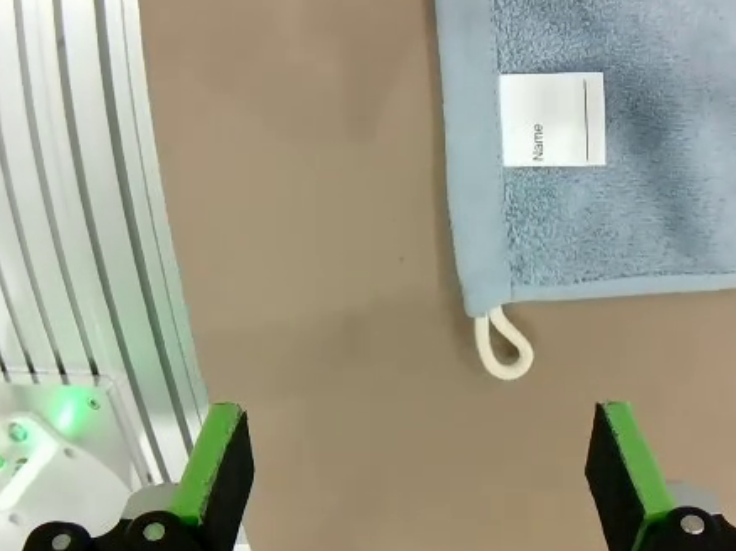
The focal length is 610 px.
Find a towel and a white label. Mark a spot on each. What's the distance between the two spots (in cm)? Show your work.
Towel: at (701, 47), depth ≈ 18.4 cm
White label: at (552, 118), depth ≈ 19.5 cm
Difference across the image ≈ 6.0 cm
Depth difference = 19.5 - 18.4 = 1.1 cm
Total distance = sqrt(difference across the image^2 + depth difference^2) = sqrt(6.0^2 + 1.1^2) = 6.1 cm
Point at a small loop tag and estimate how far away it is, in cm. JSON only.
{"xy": [501, 348], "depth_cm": 23.3}
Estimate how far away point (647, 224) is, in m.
0.211
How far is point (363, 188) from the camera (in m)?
0.206
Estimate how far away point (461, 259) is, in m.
0.215
